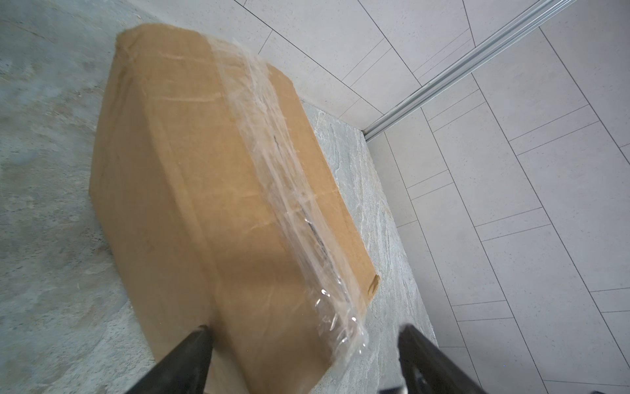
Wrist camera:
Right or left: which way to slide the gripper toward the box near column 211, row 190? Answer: Left, that's it.
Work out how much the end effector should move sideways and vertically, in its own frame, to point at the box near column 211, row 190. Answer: It's 0.042 metres to the left and 0.050 metres up.
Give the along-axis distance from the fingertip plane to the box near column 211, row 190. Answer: Something like 0.033 metres.
